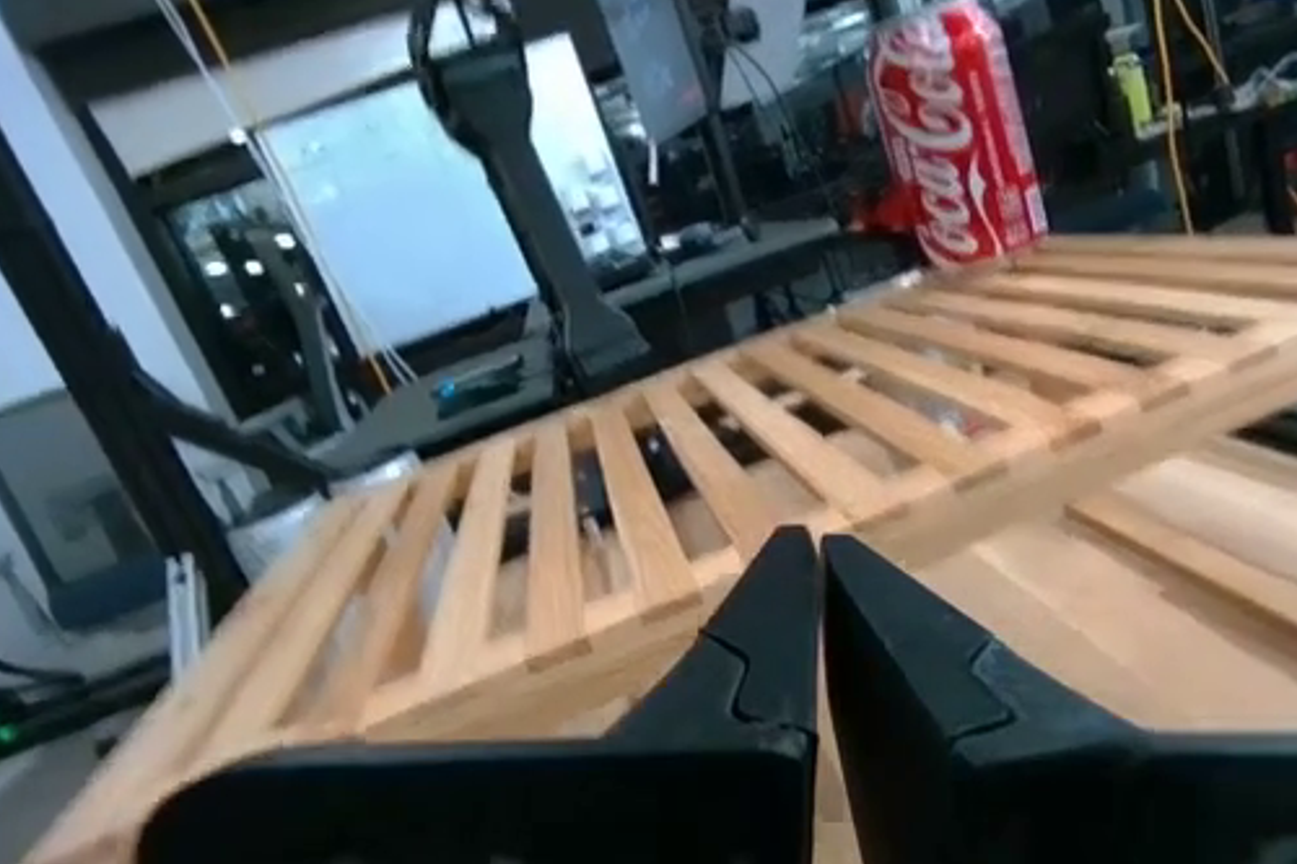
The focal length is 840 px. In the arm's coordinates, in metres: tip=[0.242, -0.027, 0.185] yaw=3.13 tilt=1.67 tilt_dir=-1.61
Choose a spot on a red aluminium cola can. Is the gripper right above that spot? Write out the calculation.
Red aluminium cola can: pixel (994, 214)
Going straight down, the gripper lands at: (903, 759)
Gap right in the picture: about 0.104 m
Gap up in the picture: about 0.294 m
Picture right, in the arm's axes = (cos(yaw), sin(yaw)) = (cos(3.13), sin(3.13)) = (-1.000, 0.012)
Picture up, in the arm's axes = (-sin(yaw), cos(yaw)) = (-0.012, -1.000)
Move = gap right * picture right + gap up * picture up = 0.104 * (-1.000, 0.012) + 0.294 * (-0.012, -1.000) = (-0.108, -0.293) m
Target = tip + move = (0.242, -0.027) + (-0.108, -0.293) = (0.134, -0.320) m
Length of the move = sqrt((-0.108)^2 + (-0.293)^2) = 0.312 m
Lined up (within 0.02 m)? 0.312 >= 0.02, so no
